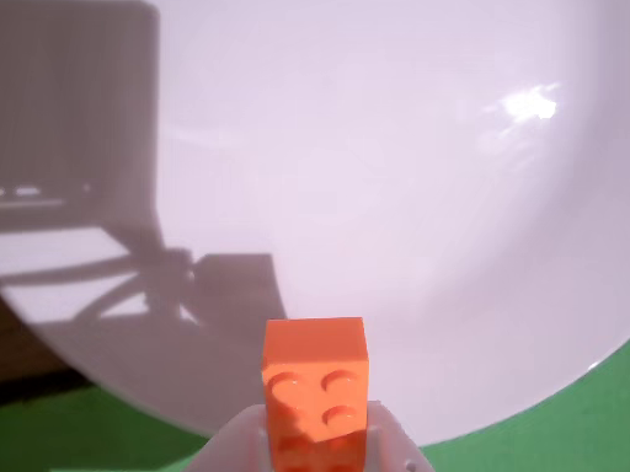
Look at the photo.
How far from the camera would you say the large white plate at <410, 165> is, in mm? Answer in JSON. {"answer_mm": 126}
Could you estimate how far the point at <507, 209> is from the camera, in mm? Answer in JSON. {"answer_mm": 122}
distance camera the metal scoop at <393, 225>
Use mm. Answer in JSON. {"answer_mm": null}
